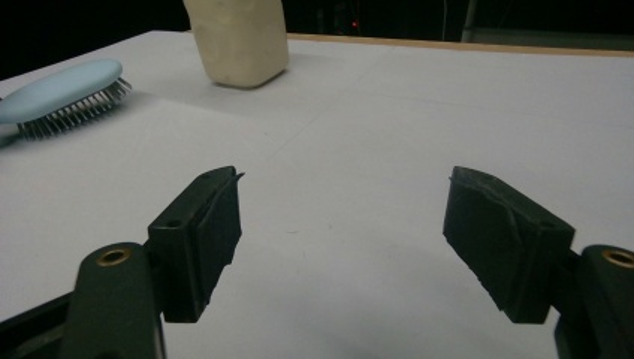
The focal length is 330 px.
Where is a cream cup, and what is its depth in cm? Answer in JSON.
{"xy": [238, 39], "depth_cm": 31.7}
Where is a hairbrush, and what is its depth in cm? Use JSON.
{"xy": [65, 93], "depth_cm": 30.7}
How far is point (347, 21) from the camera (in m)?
1.963
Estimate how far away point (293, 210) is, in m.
0.197
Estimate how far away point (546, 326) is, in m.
0.127
